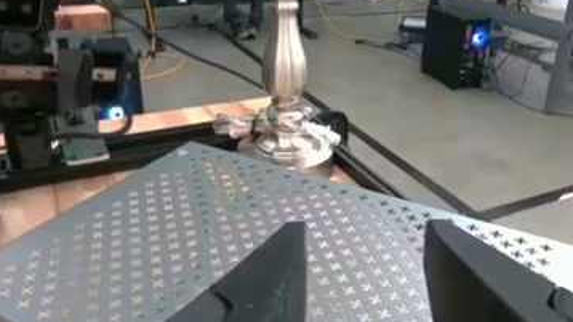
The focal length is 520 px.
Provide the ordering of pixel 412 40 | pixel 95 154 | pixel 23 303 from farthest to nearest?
pixel 412 40 → pixel 95 154 → pixel 23 303

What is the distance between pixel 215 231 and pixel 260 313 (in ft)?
0.915

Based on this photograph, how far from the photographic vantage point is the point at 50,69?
0.491 m

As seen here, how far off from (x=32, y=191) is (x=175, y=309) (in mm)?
438

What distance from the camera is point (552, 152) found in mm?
2626

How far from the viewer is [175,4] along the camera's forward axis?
470.3cm

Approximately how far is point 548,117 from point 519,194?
1007 millimetres

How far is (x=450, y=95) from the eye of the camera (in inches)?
132.26

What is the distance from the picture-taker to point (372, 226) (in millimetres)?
345

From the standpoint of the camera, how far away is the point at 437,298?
9.7cm

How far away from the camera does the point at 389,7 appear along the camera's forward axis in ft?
17.892

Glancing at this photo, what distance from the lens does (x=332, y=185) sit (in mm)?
392

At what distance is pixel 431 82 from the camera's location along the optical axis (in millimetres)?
3586

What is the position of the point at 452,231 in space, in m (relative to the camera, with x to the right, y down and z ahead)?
(0.032, 0.014, 0.099)

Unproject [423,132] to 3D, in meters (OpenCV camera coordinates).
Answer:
(0.770, -0.162, 2.864)

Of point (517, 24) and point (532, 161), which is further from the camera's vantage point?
point (517, 24)

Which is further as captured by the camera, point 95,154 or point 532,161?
point 532,161

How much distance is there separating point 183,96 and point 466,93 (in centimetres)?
183.9

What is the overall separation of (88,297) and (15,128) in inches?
16.11

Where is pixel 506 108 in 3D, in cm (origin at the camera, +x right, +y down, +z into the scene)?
(138.2, -33.2, 315.7)

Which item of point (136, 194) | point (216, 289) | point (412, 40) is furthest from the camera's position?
point (412, 40)

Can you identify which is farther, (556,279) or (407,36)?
(407,36)

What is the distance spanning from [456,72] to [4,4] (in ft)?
10.754
